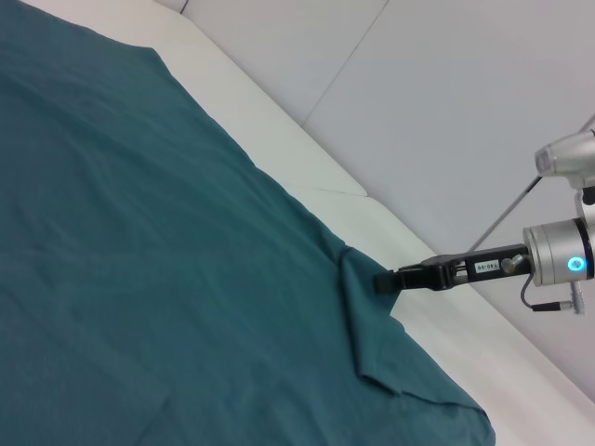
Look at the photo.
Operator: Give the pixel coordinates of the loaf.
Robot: I can't spot any loaf.
Operator: How far does the spot at (493, 411) lie from the point of view of this shot? Answer in centimetres.
Robot: 55.3 cm
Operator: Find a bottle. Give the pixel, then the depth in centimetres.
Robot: I'd need a view that shows the bottle, and this one doesn't.
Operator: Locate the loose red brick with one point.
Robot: I can't answer that: there isn't a loose red brick in the photo.
